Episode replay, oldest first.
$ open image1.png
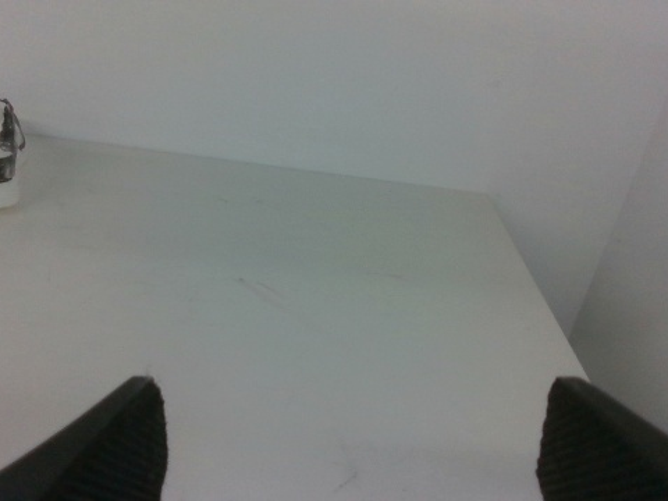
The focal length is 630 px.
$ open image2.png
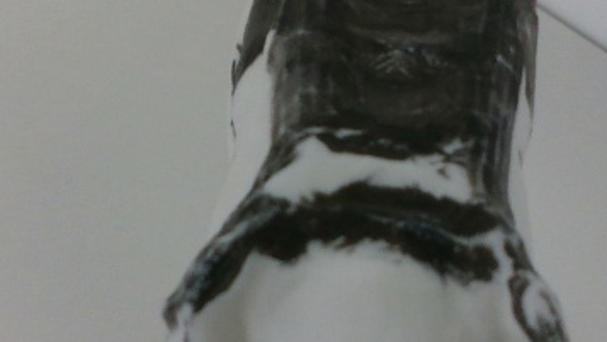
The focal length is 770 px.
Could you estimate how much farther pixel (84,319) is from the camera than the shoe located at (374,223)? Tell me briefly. 13.9 cm farther.
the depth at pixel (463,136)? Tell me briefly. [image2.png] 9.5 cm.
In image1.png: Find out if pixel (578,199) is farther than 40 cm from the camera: yes
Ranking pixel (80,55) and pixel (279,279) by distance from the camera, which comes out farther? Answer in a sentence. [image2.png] Pixel (80,55) is more distant.
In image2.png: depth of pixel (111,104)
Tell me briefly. Looks like 25.4 cm.
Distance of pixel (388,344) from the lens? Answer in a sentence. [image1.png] I'd say 40.4 cm.
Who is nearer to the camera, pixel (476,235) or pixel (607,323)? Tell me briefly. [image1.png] Going with pixel (476,235).
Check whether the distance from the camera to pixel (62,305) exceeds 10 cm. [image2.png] yes
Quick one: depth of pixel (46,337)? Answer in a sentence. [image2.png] It's 22.3 cm away.
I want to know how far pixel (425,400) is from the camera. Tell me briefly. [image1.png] Roughly 36.2 cm from the viewpoint.
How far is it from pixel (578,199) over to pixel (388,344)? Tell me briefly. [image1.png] Approximately 36.2 cm.
